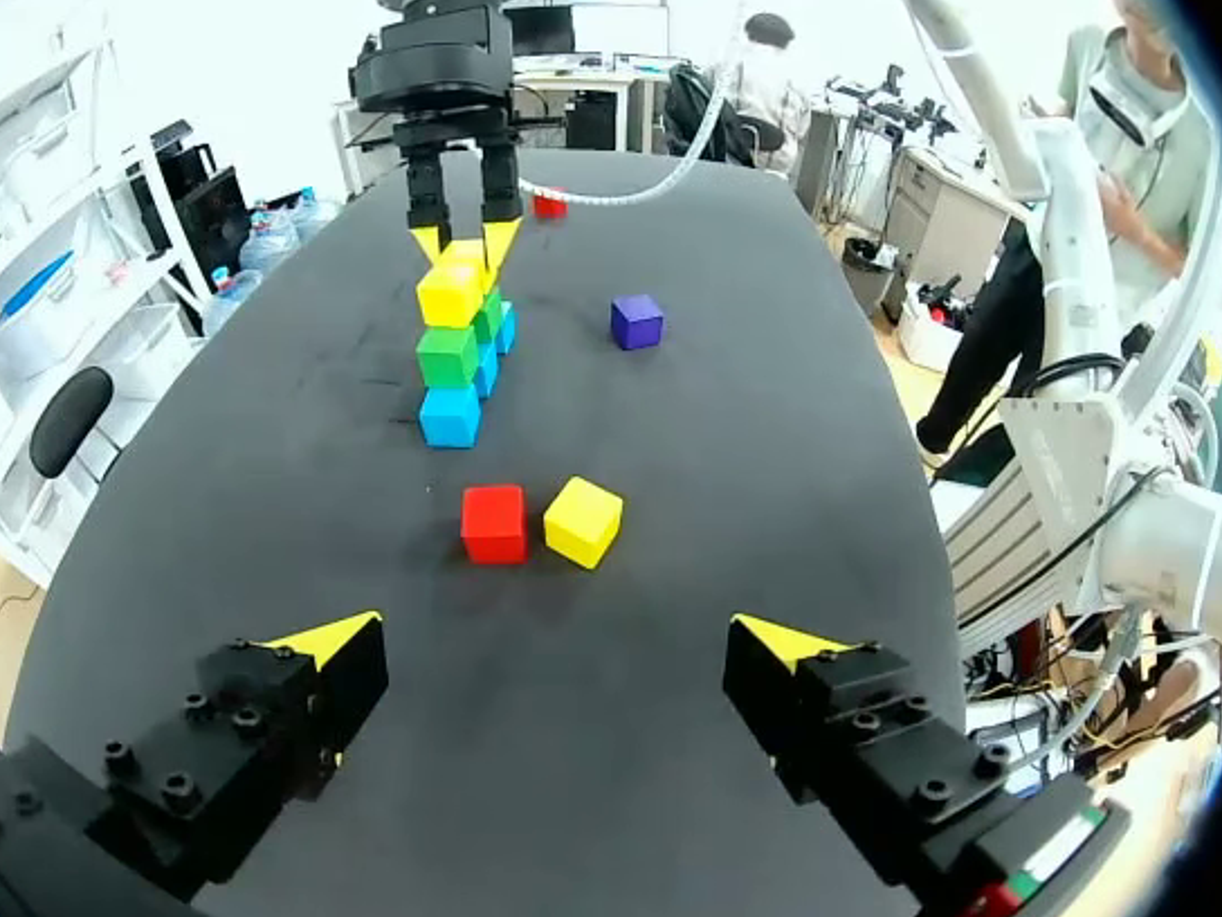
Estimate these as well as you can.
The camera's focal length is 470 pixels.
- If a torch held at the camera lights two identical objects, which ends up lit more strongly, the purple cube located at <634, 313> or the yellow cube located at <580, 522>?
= the yellow cube
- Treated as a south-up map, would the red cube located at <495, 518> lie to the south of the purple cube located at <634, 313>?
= no
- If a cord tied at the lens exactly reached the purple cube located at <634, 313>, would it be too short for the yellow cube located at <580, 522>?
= no
